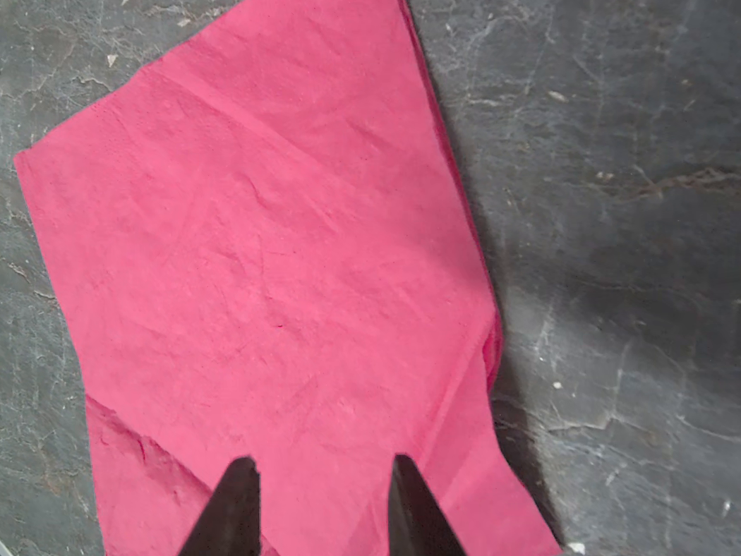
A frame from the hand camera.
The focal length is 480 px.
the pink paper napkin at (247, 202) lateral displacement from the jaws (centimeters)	2.6 to the left
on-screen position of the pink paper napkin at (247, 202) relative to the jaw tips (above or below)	above
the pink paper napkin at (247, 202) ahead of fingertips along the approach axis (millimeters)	100
